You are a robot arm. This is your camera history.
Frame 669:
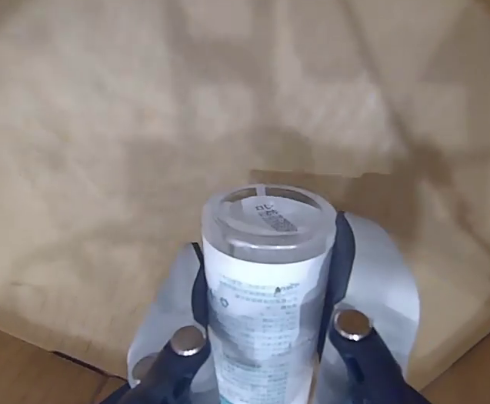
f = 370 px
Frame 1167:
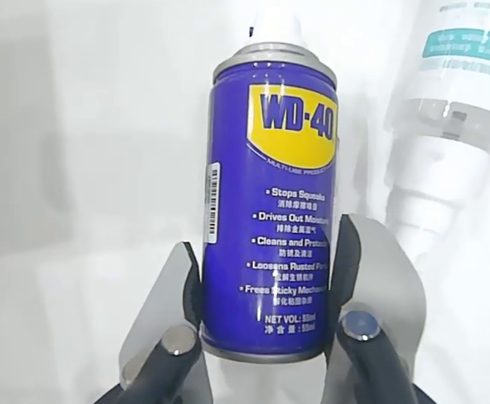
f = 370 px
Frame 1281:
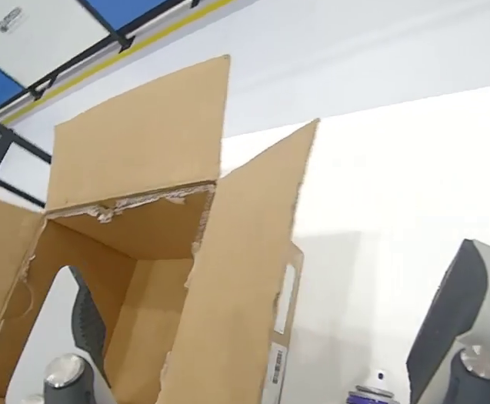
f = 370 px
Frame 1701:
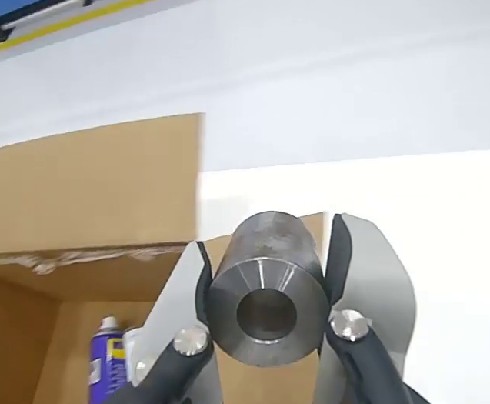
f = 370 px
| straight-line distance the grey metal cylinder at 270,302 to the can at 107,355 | 39.3 cm |
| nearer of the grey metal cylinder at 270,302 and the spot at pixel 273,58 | The grey metal cylinder at 270,302 |
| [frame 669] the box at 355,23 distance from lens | 11.0 cm |
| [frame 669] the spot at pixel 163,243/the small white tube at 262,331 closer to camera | The small white tube at 262,331 |
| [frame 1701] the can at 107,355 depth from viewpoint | 43.2 cm |
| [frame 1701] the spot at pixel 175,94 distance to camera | 172.1 cm |
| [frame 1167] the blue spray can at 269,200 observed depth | 10.8 cm |
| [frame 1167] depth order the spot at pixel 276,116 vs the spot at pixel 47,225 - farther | The spot at pixel 47,225 |
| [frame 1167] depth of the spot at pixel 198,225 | 17.7 cm |
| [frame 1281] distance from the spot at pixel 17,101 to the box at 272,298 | 438.3 cm |
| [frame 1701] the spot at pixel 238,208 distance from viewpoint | 51.6 cm |
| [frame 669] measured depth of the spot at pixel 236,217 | 10.4 cm |
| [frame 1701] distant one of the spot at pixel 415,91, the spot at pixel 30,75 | The spot at pixel 30,75 |
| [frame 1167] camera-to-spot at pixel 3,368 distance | 21.7 cm |
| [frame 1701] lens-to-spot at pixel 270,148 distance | 138.7 cm |
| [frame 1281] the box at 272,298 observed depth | 18.3 cm |
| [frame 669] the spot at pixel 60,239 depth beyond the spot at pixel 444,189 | 3.5 cm |
